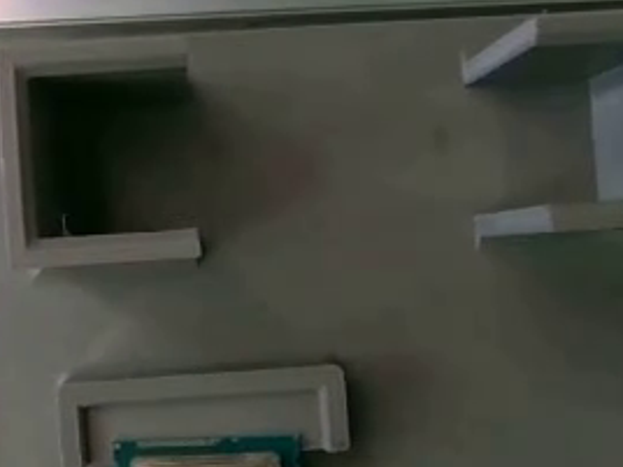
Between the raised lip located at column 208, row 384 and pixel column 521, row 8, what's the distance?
approximately 10.9 cm
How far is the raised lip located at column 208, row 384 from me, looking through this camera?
approximately 18.4 cm
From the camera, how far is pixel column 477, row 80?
approximately 19.8 cm
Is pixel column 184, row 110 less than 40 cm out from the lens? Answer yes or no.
yes
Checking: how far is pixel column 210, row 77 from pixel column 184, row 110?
approximately 0.9 cm
